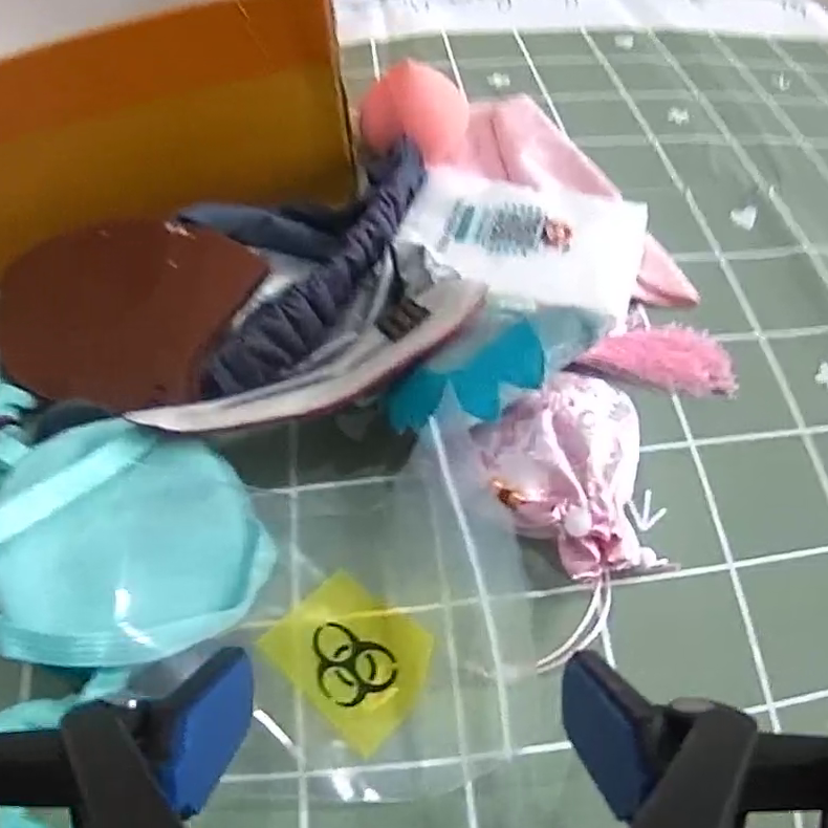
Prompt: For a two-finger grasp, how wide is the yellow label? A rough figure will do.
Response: Around 5 centimetres, I'd say.

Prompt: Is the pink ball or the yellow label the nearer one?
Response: The yellow label is nearer the lens.

